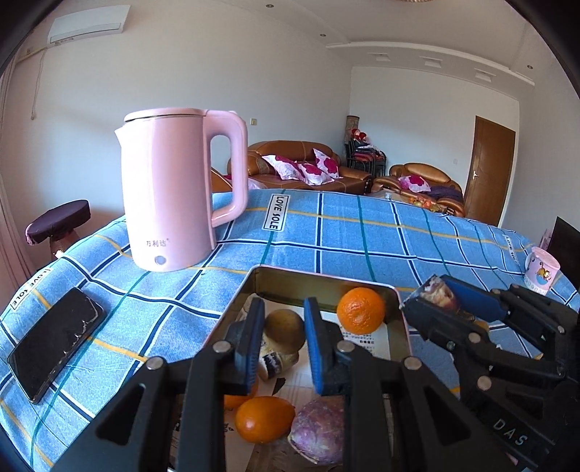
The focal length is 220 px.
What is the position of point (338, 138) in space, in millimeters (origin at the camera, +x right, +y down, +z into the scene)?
(1056, -2125, 3819)

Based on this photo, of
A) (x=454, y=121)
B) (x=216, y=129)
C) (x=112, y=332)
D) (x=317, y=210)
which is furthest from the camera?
(x=454, y=121)

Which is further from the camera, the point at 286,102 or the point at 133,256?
the point at 286,102

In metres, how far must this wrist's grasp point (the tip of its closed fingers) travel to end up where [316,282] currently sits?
0.09

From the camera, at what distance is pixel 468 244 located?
0.35m

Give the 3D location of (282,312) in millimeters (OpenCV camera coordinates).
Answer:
(-1, 36, 122)

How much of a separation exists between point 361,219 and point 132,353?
15.62 inches

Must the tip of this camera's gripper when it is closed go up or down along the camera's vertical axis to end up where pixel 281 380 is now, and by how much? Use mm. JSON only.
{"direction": "down", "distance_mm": 71}

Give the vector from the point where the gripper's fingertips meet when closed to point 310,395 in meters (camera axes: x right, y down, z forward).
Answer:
(0.021, 0.079, 0.014)

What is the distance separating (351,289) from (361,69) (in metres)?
5.04

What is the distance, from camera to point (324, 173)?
8.705 feet

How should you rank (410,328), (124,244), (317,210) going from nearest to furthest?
(410,328), (124,244), (317,210)

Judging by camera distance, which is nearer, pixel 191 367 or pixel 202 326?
pixel 191 367

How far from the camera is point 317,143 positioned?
3.13 metres

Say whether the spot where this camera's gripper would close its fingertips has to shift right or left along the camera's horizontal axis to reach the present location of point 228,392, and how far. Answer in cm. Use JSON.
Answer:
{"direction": "left", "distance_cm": 2.0}

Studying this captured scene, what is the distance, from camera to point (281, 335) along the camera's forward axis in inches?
4.44

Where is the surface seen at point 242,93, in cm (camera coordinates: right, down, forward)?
(-48.8, -182.0, 212.5)

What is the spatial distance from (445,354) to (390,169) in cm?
401.3

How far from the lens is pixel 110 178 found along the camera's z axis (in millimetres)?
1470

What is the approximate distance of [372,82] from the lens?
10.668 ft

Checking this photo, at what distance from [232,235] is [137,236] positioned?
6.26 inches

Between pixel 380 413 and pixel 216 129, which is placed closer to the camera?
pixel 380 413

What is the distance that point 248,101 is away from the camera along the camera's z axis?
2.23 m

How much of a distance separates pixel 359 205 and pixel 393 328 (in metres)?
0.28

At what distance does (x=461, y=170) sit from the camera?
111.24 inches

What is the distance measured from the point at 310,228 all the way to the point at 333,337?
293 millimetres

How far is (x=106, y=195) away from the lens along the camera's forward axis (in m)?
1.49
